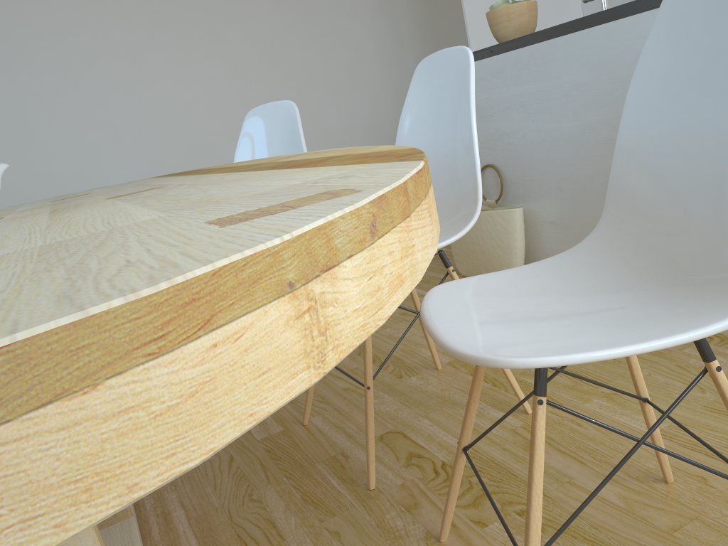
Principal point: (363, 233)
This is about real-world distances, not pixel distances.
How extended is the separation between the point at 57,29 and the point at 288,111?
2674 mm

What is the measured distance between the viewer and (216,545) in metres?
1.27

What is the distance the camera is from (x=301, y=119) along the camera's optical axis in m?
4.87

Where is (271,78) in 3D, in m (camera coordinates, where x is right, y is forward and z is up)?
(-0.70, 4.75, 1.17)

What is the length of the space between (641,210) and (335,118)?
4.14 metres

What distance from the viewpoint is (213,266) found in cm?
24

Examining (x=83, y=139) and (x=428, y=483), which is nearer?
(x=428, y=483)

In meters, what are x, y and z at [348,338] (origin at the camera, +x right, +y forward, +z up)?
(-0.01, 0.30, -0.05)

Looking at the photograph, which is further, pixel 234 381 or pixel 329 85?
pixel 329 85

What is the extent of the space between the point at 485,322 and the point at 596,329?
0.15m

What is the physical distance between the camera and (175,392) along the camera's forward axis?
219mm

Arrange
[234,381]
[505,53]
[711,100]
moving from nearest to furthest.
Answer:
1. [234,381]
2. [711,100]
3. [505,53]

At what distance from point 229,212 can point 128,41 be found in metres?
4.37

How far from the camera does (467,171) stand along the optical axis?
147 centimetres

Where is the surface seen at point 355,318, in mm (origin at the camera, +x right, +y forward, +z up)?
(-4, 311, -42)

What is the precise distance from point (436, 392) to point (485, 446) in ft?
1.10

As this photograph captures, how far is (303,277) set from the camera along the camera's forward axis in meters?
0.28

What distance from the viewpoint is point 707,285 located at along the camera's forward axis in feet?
2.67

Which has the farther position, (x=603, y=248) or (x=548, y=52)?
(x=548, y=52)

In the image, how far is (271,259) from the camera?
0.85ft

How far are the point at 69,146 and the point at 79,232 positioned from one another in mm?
4111

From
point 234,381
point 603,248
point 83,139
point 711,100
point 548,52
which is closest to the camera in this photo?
point 234,381

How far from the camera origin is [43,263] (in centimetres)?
34
